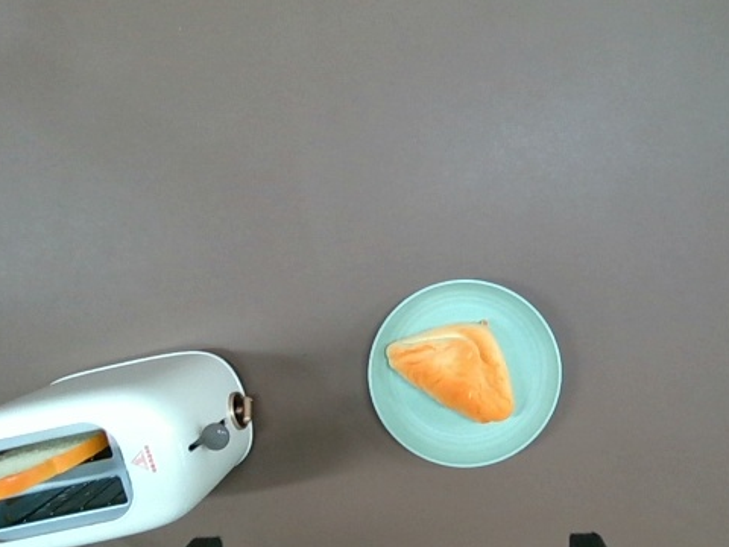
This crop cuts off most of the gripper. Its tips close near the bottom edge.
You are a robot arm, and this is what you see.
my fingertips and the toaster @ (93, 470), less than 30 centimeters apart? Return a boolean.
False
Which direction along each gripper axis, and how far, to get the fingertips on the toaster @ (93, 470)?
28.5 centimeters to the left / 10.8 centimeters down / 32.3 centimeters forward
